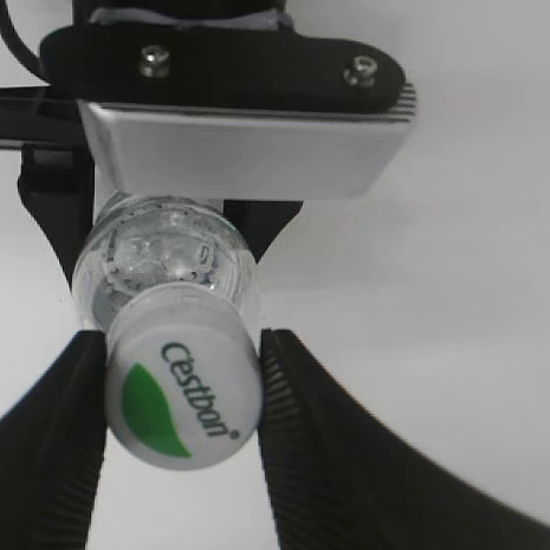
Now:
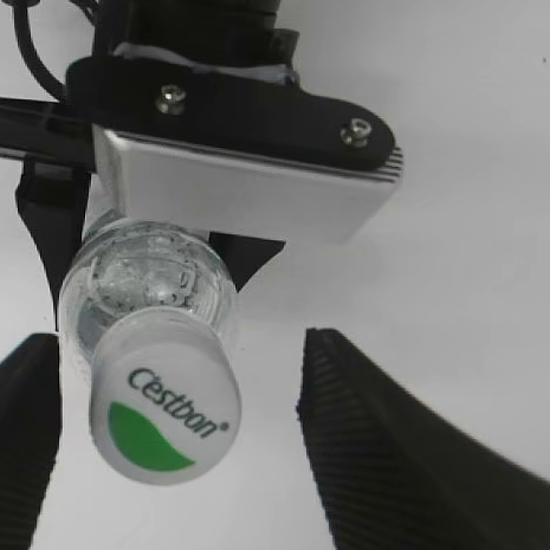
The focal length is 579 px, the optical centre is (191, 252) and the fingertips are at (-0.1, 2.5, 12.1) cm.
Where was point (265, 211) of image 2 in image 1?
[272, 169]
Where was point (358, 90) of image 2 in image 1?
[367, 32]
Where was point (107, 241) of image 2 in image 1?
[115, 222]
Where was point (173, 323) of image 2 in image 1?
[186, 300]
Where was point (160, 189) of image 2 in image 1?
[152, 158]
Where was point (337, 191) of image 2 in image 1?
[347, 138]
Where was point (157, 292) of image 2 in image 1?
[176, 271]
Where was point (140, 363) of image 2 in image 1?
[148, 345]
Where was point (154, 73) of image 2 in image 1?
[133, 36]
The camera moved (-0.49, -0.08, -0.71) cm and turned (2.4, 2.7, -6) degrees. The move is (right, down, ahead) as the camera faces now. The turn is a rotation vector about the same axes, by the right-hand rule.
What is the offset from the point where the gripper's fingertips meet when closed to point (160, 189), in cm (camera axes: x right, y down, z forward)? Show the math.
Same point in image 1: (152, 158)
Lens distortion: small
Corrected for the turn = (152, 158) rotated by (-2.4, -2.7, 6) degrees = (134, 177)
Disparity in x = 134 − 160 = -26 px
Pixels from centre = 134 − 191 = -57 px
Depth = (focal length × move right − pixels from centre × move ahead) / disparity = (579 × (-0.49) − (-57) × (-0.71)) / (-26) = (-283.71 − 40.47) / (-26) = -324.18 / (-26) = 12.5 cm
Right of the camera = (x − centre x) × depth / focal length = (160 − 191) × 12.5 / 579 = -0.7 cm
Down from the camera = (y − centre y) × depth / focal length = (189 − 252) × 12.5 / 579 = -1.4 cm
From the fingertips = (right, down, depth) − fingertips = (-0.7, -1.4, 12.5) − (-0.1, 2.5, 12.1) = (-0.6, -3.9, 0.4) cm
Between the fingers? no
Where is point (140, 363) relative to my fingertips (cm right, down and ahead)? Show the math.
Same point in image 1: (148, 345)
Lens distortion: small
Corrected for the turn = (148, 345) rotated by (-2.4, -2.7, 6) degrees = (109, 364)
Disparity in x = 109 − 140 = -31 px
Pixels from centre = 109 − 191 = -82 px
Depth = (focal length × move right − pixels from centre × move ahead) / disparity = (579 × (-0.49) − (-82) × (-0.71)) / (-31) = (-283.71 − 58.22) / (-31) = -341.93 / (-31) = 11.0 cm
Right of the camera = (x − centre x) × depth / focal length = (140 − 191) × 11.0 / 579 = -1.0 cm
Down from the camera = (y − centre y) × depth / focal length = (363 − 252) × 11.0 / 579 = 2.1 cm
From the fingertips = (right, down, depth) − fingertips = (-1.0, 2.1, 11.0) − (-0.1, 2.5, 12.1) = (-0.9, -0.4, -1.1) cm
Between the fingers? yes
